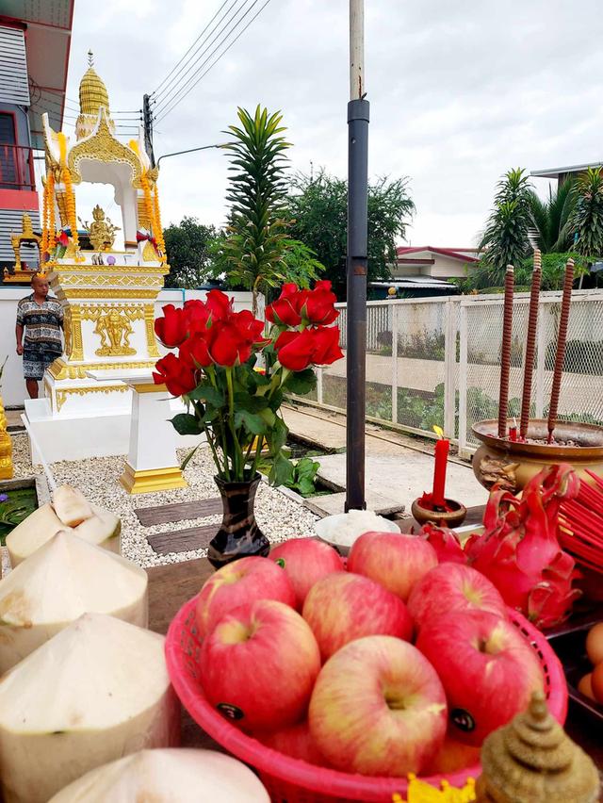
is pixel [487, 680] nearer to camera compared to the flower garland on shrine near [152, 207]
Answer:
yes
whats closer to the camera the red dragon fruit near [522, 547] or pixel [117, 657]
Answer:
pixel [117, 657]
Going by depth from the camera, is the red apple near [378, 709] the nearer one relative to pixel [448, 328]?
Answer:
yes
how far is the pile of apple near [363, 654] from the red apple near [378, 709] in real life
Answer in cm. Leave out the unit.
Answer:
3.8
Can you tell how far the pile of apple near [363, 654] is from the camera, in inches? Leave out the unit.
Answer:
19.6
